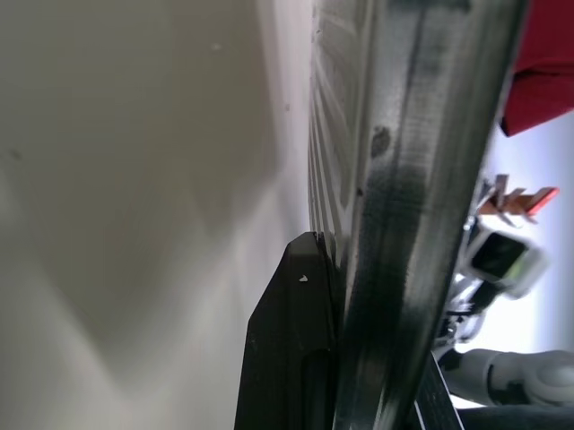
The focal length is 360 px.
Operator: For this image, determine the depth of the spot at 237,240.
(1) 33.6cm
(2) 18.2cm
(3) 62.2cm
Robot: (2)
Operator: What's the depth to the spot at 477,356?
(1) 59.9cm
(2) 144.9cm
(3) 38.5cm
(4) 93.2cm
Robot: (3)
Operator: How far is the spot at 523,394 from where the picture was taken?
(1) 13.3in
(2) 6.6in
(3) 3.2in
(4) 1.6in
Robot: (1)
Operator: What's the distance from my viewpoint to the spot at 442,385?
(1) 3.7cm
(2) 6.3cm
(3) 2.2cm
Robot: (2)
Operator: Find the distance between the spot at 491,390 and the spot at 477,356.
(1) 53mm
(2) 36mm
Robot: (2)
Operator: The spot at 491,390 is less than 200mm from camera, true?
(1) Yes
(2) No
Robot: (2)
